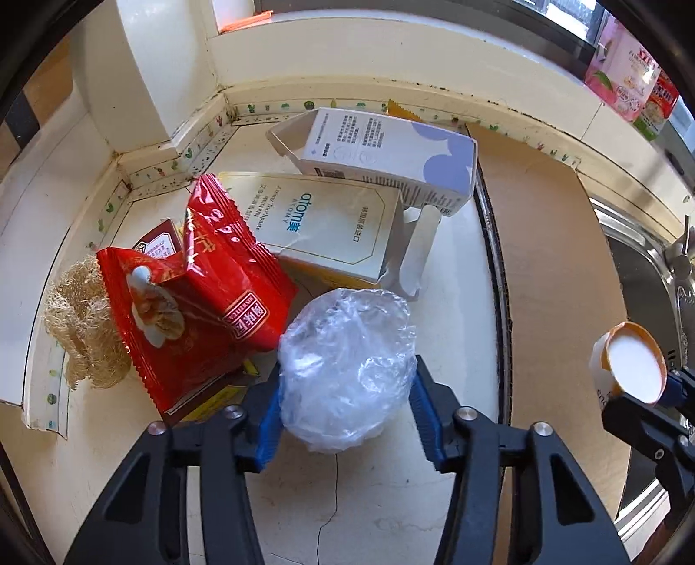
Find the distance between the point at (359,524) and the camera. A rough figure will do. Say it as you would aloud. ten centimetres
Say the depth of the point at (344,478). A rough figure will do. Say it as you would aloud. twelve centimetres
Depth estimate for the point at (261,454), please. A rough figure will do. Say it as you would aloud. seven centimetres
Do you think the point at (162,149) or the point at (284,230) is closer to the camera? the point at (284,230)
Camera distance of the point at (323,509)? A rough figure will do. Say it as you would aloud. eleven centimetres
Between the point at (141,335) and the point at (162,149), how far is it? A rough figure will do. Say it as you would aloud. eighteen centimetres
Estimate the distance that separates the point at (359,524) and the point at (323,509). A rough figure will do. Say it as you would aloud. two centimetres
